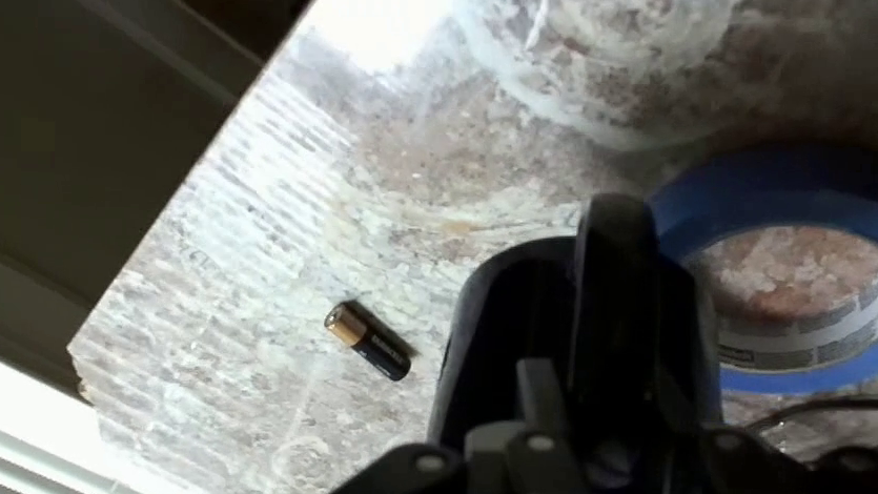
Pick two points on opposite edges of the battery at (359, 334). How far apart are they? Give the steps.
Actual size: about 5.0 cm
Opposite edges: (331, 311), (407, 373)
Size in pixels = sqrt((407 - 331)^2 + (373 - 311)^2) = 98 px
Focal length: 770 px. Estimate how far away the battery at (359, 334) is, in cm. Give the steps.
Depth = focal length * actual size / size in pixels = 770 * 5.0 / 98 = 39.3 cm
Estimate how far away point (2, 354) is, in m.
0.59
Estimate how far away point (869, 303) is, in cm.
28.9
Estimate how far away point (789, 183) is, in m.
0.24
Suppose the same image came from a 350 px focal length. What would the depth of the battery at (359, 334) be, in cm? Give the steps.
Depth = focal length * actual size / size in pixels = 350 * 5.0 / 98 = 17.9 cm
